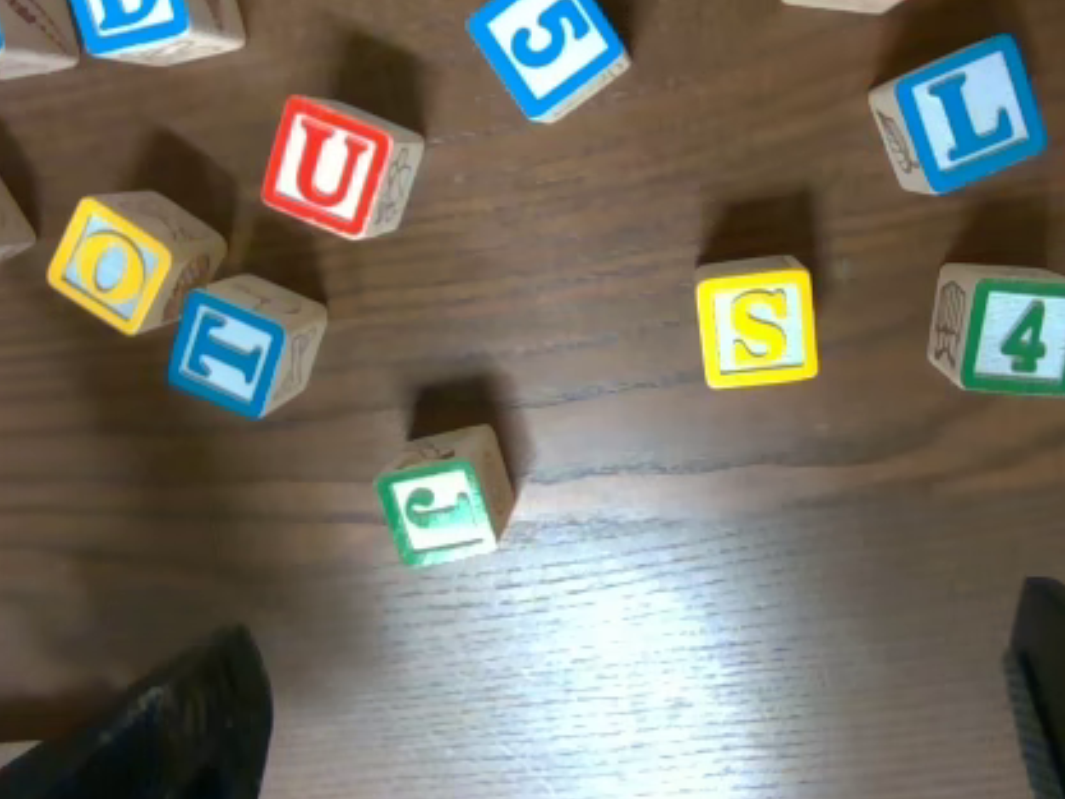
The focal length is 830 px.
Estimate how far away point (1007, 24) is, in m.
0.23
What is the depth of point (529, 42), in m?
0.21
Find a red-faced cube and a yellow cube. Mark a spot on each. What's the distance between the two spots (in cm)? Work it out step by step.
Red-faced cube: pixel (343, 167), depth ≈ 21.9 cm
Yellow cube: pixel (757, 317), depth ≈ 22.0 cm
Offset in the image plane ≈ 11.7 cm
Depth offset = 22.0 − 21.9 = 0.1 cm
Straight-line distance = √(offset in the image plane² + depth offset²) = √(11.7² + 0.1²) = 11.7 cm
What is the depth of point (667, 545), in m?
0.27
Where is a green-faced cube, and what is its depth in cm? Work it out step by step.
Position in the image: (1012, 310)
Edges: (1001, 391), (1017, 270)
Apparent span = √((1017 − 1001)² + (391 − 270)²) = 122 px
Actual span ≈ 3.2 cm
Depth = focal length × actual span / apparent span = 830 × 3.2 / 122 = 21.8 cm
